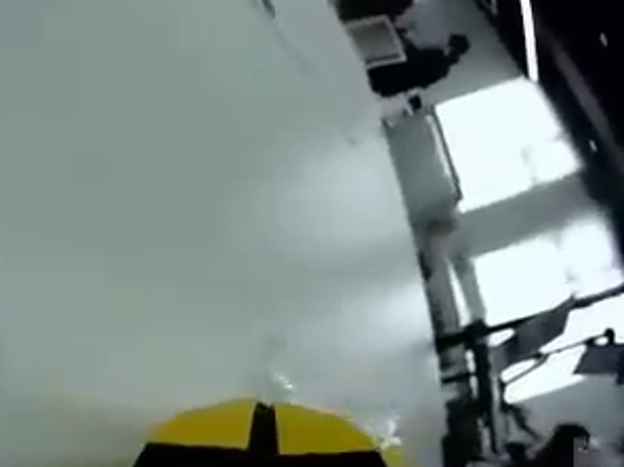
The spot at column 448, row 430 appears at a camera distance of 31.9 inches.
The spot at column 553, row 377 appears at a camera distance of 148.6 inches.
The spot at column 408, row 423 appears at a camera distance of 20.0 inches.
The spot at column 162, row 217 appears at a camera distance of 7.3 inches.
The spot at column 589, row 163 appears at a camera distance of 178.5 inches.
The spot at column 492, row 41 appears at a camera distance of 221.6 inches.
